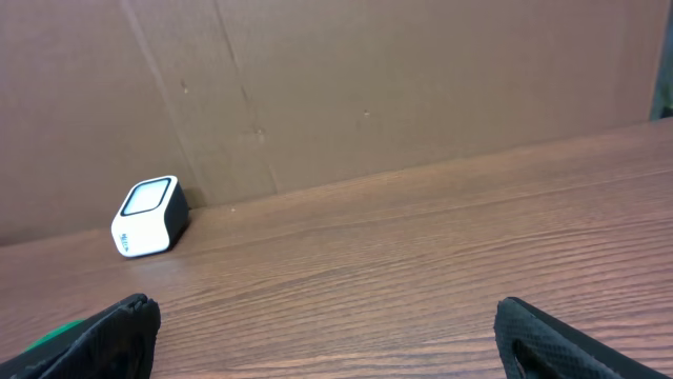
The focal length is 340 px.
Checking the spot at x=548, y=45 against the spot at x=359, y=305, the farther from the camera turns out to be the spot at x=548, y=45.
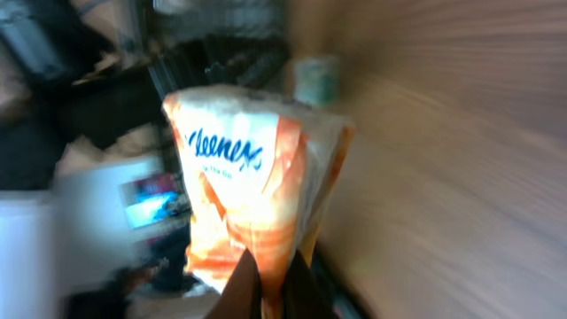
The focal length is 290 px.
Checking the spot at x=536, y=222 against the spot at x=425, y=80, the farther from the camera turns out to be the spot at x=425, y=80.
